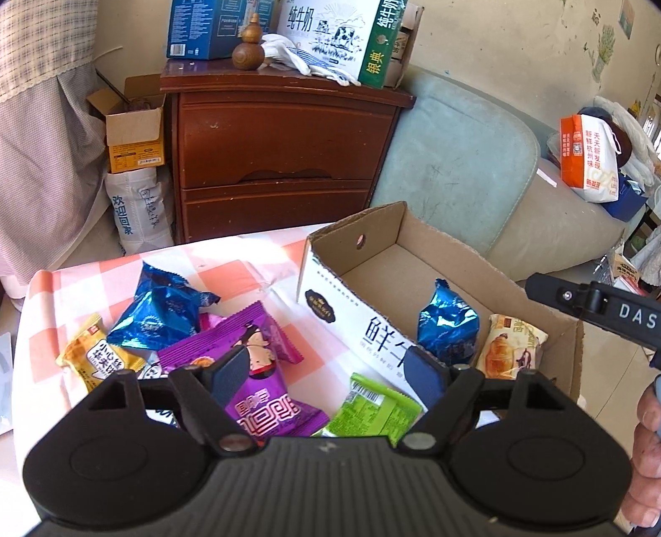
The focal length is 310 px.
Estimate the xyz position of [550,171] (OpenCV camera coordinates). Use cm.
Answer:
(96.7, -43.3, 107.7)

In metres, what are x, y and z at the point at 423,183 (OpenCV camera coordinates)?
(0.188, -0.175, 0.601)

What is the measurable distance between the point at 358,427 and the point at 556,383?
0.214m

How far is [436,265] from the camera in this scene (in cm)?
41.7

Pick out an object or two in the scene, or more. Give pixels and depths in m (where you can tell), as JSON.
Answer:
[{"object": "brown dresser", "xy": [285, 155], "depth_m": 0.575}, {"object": "orange bag", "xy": [587, 155]}, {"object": "open cardboard box", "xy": [352, 327], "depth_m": 0.284}, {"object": "yellow croissant packet", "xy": [509, 352], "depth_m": 0.280}, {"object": "pale blue sofa", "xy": [457, 164], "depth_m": 0.513}, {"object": "pink checked cloth", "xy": [80, 289], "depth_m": 0.272}]

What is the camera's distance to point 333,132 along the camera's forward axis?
0.578 metres

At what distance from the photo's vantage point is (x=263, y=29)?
599 millimetres

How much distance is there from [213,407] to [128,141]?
2.118 ft

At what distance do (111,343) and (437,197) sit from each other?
0.571 meters

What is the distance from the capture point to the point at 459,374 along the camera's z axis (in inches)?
3.68

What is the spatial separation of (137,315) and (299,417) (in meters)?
0.158

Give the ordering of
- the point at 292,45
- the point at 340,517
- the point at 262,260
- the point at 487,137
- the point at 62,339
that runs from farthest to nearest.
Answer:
the point at 292,45 > the point at 487,137 > the point at 262,260 > the point at 62,339 > the point at 340,517

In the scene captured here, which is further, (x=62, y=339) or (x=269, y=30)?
(x=269, y=30)

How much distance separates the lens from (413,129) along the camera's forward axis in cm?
59.3

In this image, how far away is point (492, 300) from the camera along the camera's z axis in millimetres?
372

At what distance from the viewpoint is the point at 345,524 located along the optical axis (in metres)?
0.038

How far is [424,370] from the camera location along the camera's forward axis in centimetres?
11.4

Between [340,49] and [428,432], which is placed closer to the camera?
[428,432]
